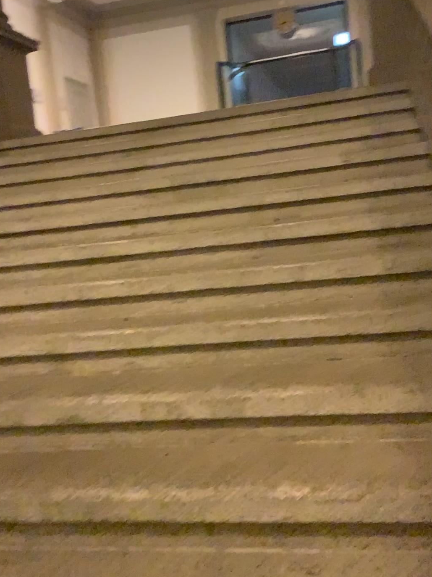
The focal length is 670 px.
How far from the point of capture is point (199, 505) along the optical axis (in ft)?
5.70

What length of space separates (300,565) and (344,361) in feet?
2.44

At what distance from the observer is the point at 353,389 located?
1.98 meters

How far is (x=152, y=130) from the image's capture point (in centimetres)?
453

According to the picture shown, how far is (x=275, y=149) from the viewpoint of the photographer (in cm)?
380

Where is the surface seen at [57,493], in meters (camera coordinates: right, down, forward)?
(-0.44, 0.56, 1.88)

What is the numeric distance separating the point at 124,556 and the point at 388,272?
1.41 m

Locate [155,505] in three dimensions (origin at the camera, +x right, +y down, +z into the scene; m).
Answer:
(-0.16, 0.56, 1.77)

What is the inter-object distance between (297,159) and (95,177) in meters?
1.22

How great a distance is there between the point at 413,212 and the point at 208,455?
56.6 inches

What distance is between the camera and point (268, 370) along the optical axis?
2186 millimetres

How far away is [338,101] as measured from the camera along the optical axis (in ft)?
13.8

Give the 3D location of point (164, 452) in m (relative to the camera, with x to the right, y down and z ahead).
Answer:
(-0.15, 0.47, 1.98)

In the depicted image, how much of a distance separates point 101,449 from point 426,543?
0.94m

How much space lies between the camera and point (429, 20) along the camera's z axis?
2436 mm

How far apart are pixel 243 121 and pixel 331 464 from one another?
2.95 m

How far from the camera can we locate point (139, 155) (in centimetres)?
414

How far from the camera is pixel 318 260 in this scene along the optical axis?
2.72 m
